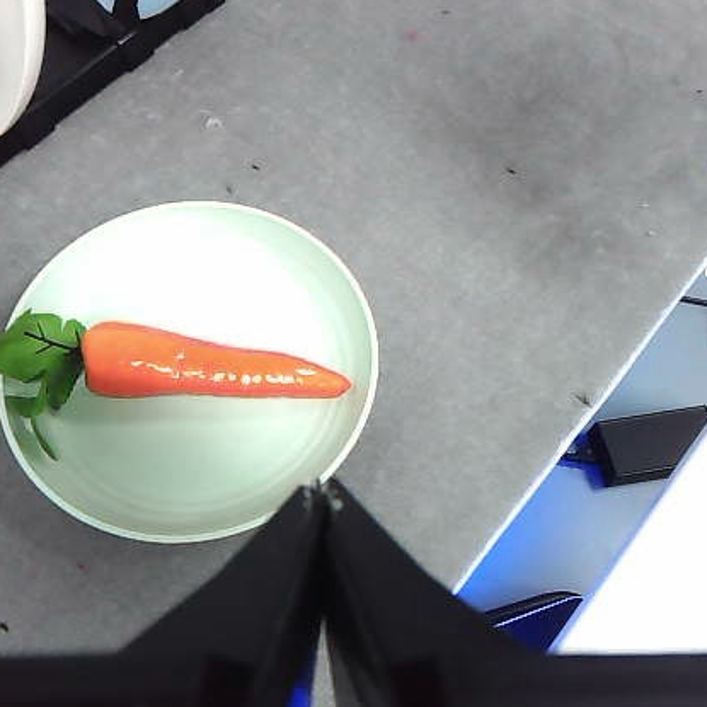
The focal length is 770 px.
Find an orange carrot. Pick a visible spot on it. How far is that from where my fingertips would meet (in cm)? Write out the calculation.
Where the fingertips would meet: at (320, 504), depth ≈ 13.3 cm
Orange carrot: at (132, 360), depth ≈ 40.1 cm
Forward = object depth − fingertip depth = 40.1 − 13.3 = 26.8 cm
Right of the fingertips ≈ -9.8 cm
Down from the fingertips ≈ -2.1 cm
Total distance = √(forward² + right² + down²) = √(26.8² + (-9.8)² + (-2.1)²) = 28.6 cm
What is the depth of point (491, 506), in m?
0.398
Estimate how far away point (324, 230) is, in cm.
47.2
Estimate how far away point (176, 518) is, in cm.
39.1
